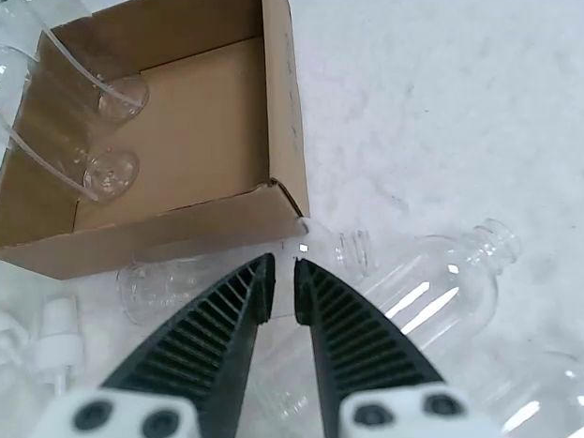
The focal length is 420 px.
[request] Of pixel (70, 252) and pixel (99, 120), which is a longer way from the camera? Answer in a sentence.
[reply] Pixel (99, 120) is further away.
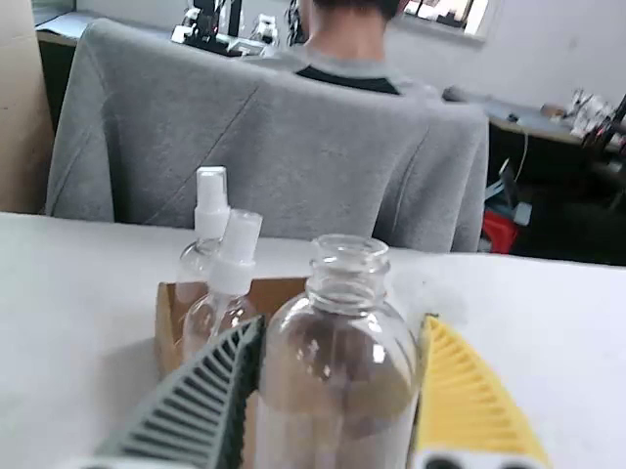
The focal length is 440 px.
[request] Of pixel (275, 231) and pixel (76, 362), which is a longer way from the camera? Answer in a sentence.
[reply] Pixel (275, 231) is further away.
